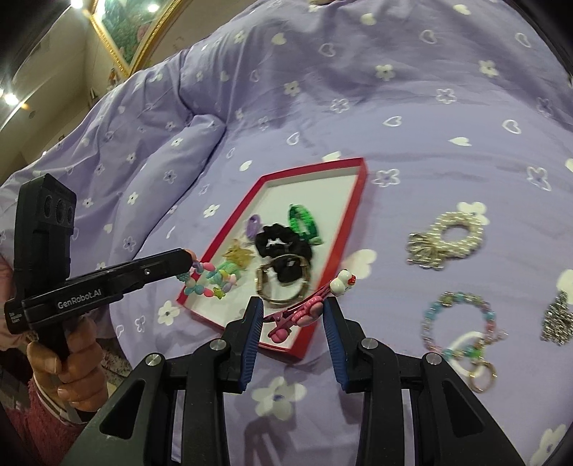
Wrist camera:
In this image, the depth of the spot at pixel 448,249 is roughly 6.7 inches.
In this image, the depth of the spot at pixel 369,257 is roughly 8.6 inches.
In this image, the depth of the spot at pixel 450,117 is roughly 10.6 inches.
In this image, the depth of the purple bedspread at 412,143 is roughly 11.5 inches.
In this image, the depth of the pink hair clip at 308,310 is roughly 4.7 inches.
In this image, the depth of the spot at pixel 226,193 is roughly 19.8 inches.
Looking through the camera, the spot at pixel 246,303 is about 10.3 inches away.
The depth of the spot at pixel 363,343 is 3.0 inches.
